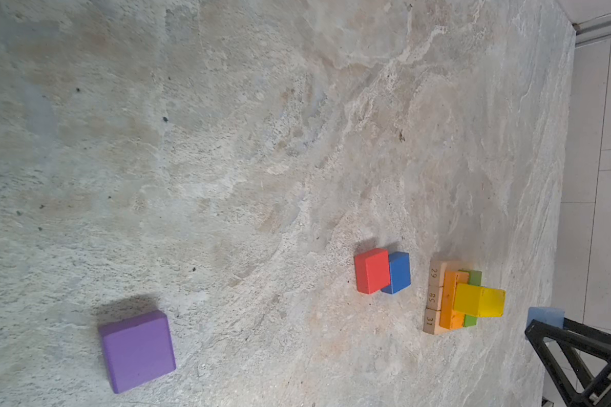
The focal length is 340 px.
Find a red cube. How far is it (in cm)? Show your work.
Location: (374, 260)
Opposite edges: (370, 250), (374, 292)
Size in pixels = sqrt((374 - 370)^2 + (292 - 250)^2) = 42 px
Physical size: about 3.4 cm
Distance from the camera = focal length * physical size / size in pixels = 340 * 3.4 / 42 = 27.5 cm
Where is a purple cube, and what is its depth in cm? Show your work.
Location: (139, 352)
Opposite edges: (130, 318), (147, 381)
Size in pixels = sqrt((147 - 130)^2 + (381 - 318)^2) = 65 px
Physical size: about 3.2 cm
Distance from the camera = focal length * physical size / size in pixels = 340 * 3.2 / 65 = 16.7 cm
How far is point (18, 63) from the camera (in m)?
0.147
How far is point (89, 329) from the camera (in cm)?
17.2
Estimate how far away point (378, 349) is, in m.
0.333
